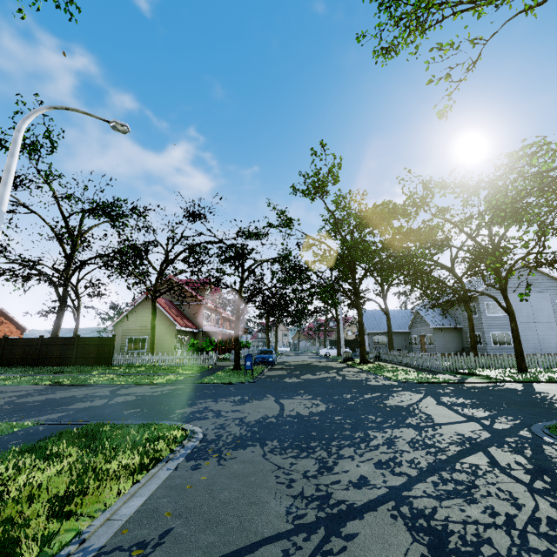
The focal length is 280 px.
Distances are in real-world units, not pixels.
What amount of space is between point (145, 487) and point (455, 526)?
3.65 m

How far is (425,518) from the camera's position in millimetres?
2961

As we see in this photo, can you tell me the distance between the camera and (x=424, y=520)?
2.92m

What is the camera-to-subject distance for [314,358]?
124 ft

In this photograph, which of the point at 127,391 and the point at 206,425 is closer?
the point at 206,425

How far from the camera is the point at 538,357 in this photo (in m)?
17.2

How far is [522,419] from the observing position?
6.74m

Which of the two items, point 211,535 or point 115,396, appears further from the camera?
point 115,396

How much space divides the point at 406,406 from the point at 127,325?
25854 millimetres

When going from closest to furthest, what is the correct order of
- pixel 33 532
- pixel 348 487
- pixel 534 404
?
pixel 33 532
pixel 348 487
pixel 534 404

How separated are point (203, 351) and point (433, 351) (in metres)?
25.2

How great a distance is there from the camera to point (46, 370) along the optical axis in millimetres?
19641

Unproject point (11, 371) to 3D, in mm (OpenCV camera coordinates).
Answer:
(-18842, 6547, 19672)

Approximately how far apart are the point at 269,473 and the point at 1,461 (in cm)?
415

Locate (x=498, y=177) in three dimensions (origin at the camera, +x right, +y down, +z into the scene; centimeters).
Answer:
(1102, -504, 1396)

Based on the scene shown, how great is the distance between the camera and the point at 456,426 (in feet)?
20.5

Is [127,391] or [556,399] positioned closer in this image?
[556,399]

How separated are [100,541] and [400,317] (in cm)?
4370

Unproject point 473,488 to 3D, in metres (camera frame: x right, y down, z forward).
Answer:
(2.50, 2.68, 3.56)

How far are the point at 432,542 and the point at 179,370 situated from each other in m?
18.9

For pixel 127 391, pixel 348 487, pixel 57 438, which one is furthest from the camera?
pixel 127 391

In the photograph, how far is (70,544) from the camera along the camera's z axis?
2.60 meters

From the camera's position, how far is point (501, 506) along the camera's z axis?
10.4 feet
